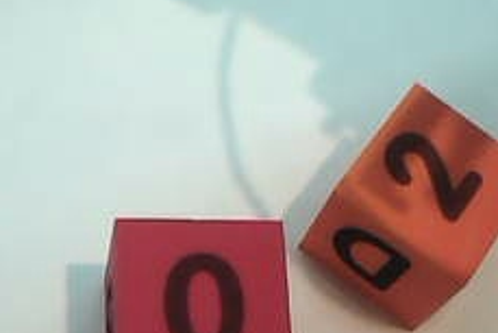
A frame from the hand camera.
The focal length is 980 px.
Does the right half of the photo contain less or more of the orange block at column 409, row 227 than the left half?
More.
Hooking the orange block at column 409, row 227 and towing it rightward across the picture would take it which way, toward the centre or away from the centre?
Away from the centre.
